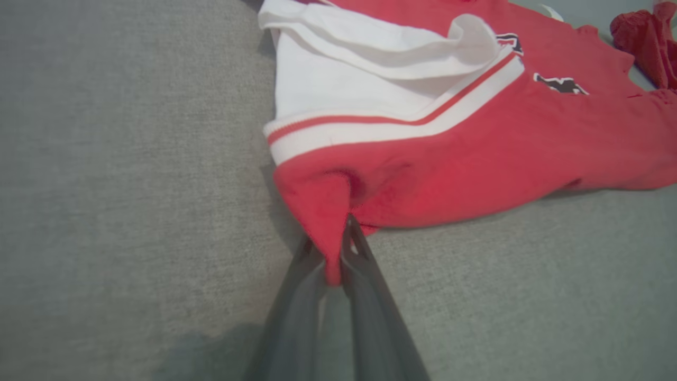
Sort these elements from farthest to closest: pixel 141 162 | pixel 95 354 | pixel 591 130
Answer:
pixel 591 130 > pixel 141 162 > pixel 95 354

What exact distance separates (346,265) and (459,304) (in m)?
0.06

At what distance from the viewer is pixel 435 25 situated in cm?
18.5

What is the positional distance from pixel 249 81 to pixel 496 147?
0.13 metres

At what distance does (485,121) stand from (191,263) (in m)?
0.16

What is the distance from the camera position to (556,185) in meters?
0.14

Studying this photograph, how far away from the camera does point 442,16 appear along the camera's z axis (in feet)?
0.65

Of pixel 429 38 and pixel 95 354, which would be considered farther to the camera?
pixel 429 38

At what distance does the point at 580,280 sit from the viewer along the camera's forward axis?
13.5 centimetres

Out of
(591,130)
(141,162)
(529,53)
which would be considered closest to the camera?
(141,162)

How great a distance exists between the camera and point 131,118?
0.10m

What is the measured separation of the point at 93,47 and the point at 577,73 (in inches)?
13.89

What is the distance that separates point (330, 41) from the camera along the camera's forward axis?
12.2cm

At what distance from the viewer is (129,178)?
9.0 centimetres

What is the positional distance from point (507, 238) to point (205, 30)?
18.6 centimetres

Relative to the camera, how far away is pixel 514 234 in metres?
0.13

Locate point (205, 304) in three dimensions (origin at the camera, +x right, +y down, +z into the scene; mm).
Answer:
(-43, 33, 83)

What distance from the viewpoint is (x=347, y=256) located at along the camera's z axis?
0.08 metres

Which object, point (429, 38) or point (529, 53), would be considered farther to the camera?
point (529, 53)

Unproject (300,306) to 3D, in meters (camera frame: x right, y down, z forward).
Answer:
(-0.009, 0.026, 0.065)

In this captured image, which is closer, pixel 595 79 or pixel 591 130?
pixel 591 130

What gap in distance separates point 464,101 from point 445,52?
0.03 meters

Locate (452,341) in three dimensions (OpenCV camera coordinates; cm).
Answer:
(4.6, 5.6, 10.3)
